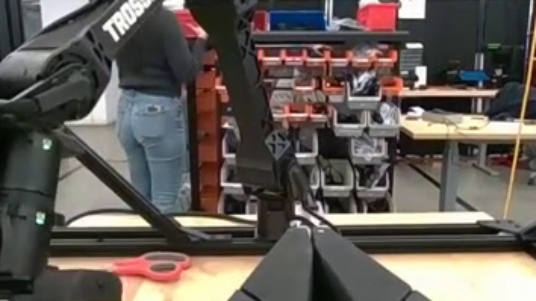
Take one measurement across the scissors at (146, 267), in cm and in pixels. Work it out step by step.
Actual span ≈ 10.3 cm
Edge pixels: (112, 267), (188, 267)
Span in pixels = 188 - 112 = 76 px
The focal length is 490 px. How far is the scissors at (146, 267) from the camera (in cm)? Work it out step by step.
Depth = focal length · actual span / span in pixels = 490 · 10.3 / 76 = 66.4 cm
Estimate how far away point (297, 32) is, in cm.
215.7
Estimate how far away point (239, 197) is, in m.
2.406
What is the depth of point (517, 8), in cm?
391.1
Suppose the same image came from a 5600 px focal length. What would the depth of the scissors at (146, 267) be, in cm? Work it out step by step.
Depth = focal length · actual span / span in pixels = 5600 · 10.3 / 76 = 758.9 cm
